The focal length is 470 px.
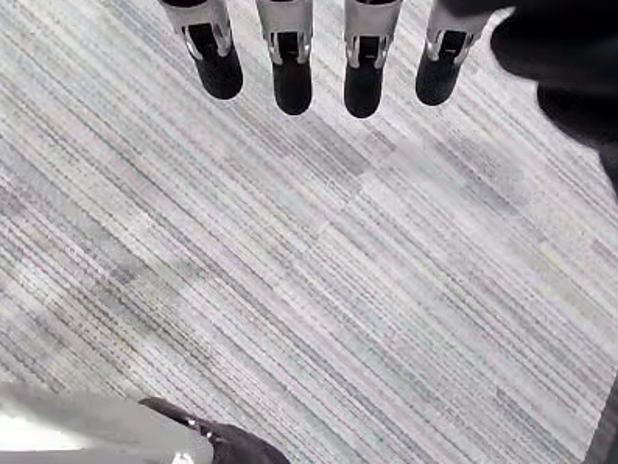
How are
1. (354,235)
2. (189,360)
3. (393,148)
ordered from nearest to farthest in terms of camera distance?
1. (189,360)
2. (354,235)
3. (393,148)

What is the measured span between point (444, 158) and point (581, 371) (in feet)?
1.143

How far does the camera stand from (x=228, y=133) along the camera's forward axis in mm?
631

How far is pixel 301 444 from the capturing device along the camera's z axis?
53.0 cm

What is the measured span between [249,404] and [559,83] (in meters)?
0.520

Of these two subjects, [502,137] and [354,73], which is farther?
[502,137]

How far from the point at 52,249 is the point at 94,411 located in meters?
0.340

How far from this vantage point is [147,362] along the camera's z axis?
527 millimetres

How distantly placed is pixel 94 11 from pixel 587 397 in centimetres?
83.1

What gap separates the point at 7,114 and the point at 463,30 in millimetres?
608

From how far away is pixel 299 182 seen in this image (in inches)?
24.75

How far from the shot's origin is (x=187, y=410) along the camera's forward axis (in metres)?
0.517

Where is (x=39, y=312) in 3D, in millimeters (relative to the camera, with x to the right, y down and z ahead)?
(-278, 83, 523)

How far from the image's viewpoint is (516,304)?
0.630 metres

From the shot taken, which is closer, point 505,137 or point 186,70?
point 186,70

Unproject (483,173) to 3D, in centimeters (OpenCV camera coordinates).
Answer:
(26.1, -8.7, 68.6)

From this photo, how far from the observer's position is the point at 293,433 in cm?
53.2

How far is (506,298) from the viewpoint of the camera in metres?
0.631

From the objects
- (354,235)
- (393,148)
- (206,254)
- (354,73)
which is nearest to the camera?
(354,73)

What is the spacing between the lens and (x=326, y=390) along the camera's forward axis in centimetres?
55.3

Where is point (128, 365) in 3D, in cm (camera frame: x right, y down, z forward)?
(-18.9, 14.0, 52.4)

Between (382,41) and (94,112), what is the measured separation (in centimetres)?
54.4

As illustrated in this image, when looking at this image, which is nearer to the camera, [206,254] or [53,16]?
[206,254]
